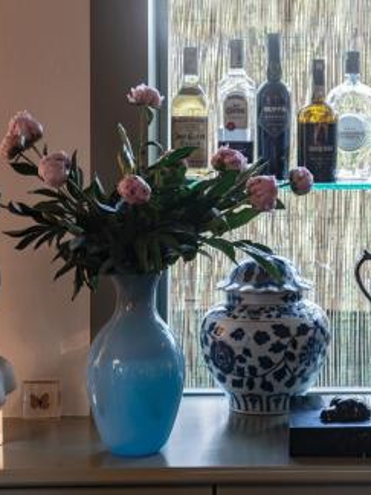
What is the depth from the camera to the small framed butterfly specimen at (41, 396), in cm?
214.1
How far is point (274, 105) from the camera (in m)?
2.19
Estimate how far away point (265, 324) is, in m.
2.08
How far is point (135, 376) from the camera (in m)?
1.83
